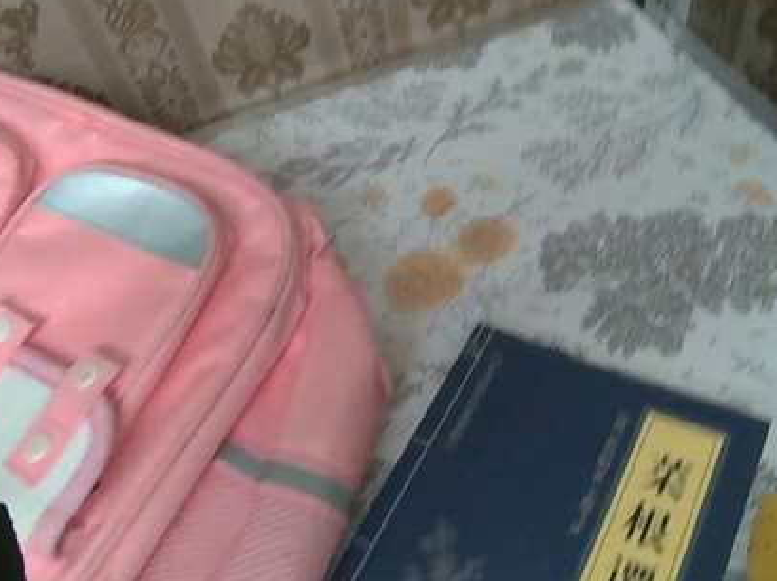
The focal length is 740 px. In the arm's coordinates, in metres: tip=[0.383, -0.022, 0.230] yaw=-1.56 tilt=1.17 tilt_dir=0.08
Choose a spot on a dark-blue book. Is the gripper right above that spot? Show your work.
Dark-blue book: pixel (557, 555)
Spot straight below the gripper: below the image
Error right in the image ≈ 0.035 m
Error up in the image ≈ 0.063 m
Image right, in the arm's axes = (cos(yaw), sin(yaw)) = (cos(-1.56), sin(-1.56)) = (0.011, -1.000)
Image up, in the arm's axes = (-sin(yaw), cos(yaw)) = (1.000, 0.011)
Move = error right × image right + error up × image up = 0.035 × (0.011, -1.000) + 0.063 × (1.000, 0.011) = (0.063, -0.034) m
New position = tip + move = (0.383, -0.022) + (0.063, -0.034) = (0.446, -0.056) m
Length of the move = √(0.063² + (-0.034)²) = 0.072 m
Lined up (within 0.02 m)? 0.072 ≥ 0.02, so no
